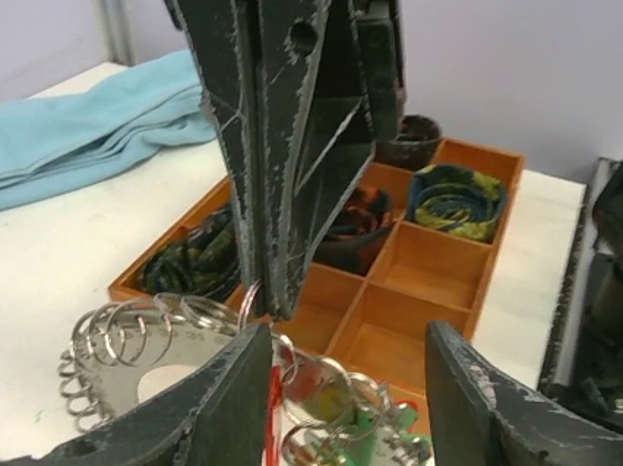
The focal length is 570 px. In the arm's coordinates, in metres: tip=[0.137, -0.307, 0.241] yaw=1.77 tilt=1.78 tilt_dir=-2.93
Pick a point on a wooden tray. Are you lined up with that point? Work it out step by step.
Wooden tray: at (364, 320)
Spot straight below the gripper: below the image
Error right in the image ≈ 0.022 m
Error up in the image ≈ 0.223 m
Image right, in the arm's axes = (cos(yaw), sin(yaw)) = (cos(1.77), sin(1.77)) = (-0.198, 0.980)
Image up, in the arm's axes = (-sin(yaw), cos(yaw)) = (-0.980, -0.198)
Move = error right × image right + error up × image up = 0.022 × (-0.198, 0.980) + 0.223 × (-0.980, -0.198) = (-0.223, -0.023) m
Target = tip + move = (0.137, -0.307) + (-0.223, -0.023) = (-0.086, -0.330) m
Distance to move = √((-0.223)² + (-0.023)²) = 0.224 m
Lined up (within 0.02 m)? 0.224 ≥ 0.02, so no
